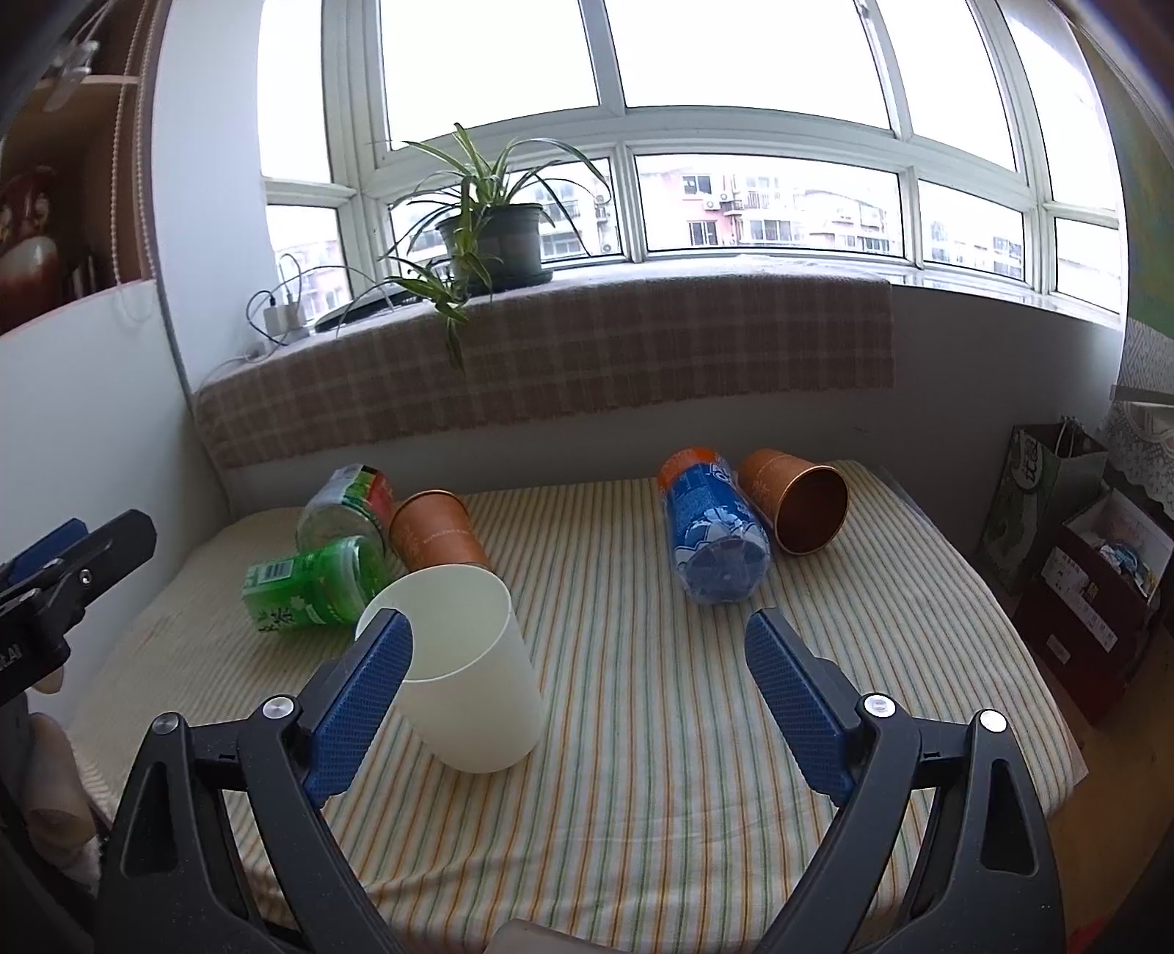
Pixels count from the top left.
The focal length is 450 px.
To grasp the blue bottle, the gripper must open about 2 in.
